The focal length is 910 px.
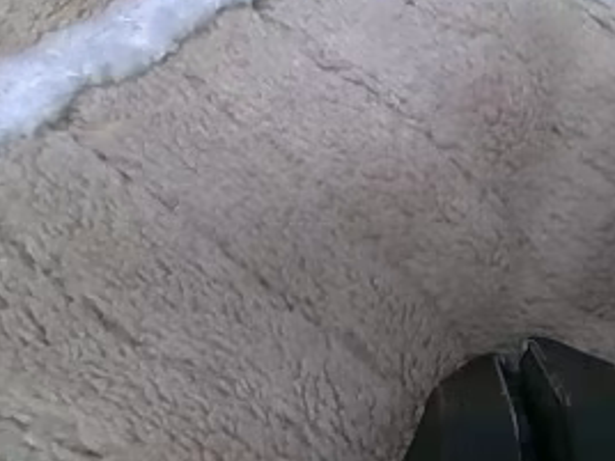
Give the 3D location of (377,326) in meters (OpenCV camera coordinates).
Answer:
(0.007, 0.010, 0.092)

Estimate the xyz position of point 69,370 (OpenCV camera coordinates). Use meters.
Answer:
(-0.022, 0.013, 0.085)

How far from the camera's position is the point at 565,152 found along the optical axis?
10.0 centimetres

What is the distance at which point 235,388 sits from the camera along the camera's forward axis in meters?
0.087

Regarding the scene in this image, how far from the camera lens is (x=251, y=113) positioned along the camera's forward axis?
105 millimetres

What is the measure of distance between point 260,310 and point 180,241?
0.036ft

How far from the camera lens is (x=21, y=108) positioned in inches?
4.06

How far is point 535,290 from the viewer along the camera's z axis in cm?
9.2

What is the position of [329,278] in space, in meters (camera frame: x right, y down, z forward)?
(0.002, 0.005, 0.095)

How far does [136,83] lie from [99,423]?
42 millimetres

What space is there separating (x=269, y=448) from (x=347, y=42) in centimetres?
5.0

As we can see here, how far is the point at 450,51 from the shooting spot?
108 mm

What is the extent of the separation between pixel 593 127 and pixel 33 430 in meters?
0.066

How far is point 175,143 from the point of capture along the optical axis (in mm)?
102

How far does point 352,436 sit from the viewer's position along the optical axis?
8.5cm

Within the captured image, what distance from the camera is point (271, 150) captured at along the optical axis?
0.335 ft

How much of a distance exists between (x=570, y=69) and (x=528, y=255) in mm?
25
